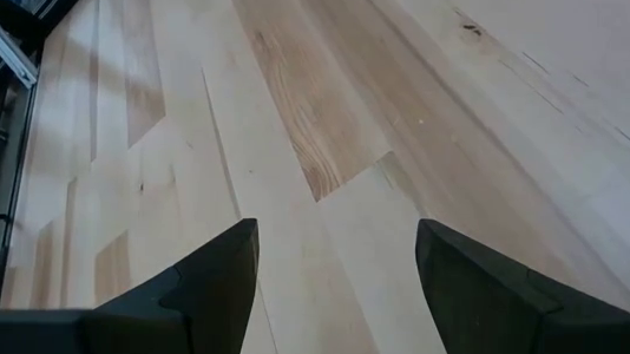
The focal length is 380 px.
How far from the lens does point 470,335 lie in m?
0.079

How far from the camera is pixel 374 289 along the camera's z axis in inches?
6.09

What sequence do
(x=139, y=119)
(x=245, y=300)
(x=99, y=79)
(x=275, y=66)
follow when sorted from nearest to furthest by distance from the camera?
(x=245, y=300)
(x=275, y=66)
(x=139, y=119)
(x=99, y=79)

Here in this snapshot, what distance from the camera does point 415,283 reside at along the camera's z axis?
0.147 meters

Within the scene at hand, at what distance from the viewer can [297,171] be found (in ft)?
0.657

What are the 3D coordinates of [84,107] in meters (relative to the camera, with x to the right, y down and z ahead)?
(-0.245, -0.073, 0.397)

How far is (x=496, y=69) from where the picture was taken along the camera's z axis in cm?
16.2

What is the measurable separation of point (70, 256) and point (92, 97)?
18.2 cm

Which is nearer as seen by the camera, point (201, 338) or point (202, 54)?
point (201, 338)

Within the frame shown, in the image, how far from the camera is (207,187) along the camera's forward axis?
236 millimetres

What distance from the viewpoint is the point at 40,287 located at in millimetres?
306

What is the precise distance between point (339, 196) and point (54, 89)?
0.470 metres

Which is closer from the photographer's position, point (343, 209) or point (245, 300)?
point (245, 300)

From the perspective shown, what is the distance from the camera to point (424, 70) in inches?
7.13

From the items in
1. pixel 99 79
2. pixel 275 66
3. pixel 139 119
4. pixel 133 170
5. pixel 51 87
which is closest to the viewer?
pixel 275 66

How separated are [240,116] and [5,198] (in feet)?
1.197

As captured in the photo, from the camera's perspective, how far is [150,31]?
0.376 metres

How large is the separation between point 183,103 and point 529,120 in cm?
23.3

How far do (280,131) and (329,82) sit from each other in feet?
0.129

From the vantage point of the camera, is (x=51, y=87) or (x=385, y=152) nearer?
(x=385, y=152)

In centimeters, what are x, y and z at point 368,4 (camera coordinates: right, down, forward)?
(3.1, -9.9, 21.8)

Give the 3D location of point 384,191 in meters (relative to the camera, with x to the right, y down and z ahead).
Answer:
(0.030, 0.006, 0.169)

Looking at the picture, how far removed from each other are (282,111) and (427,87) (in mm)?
85
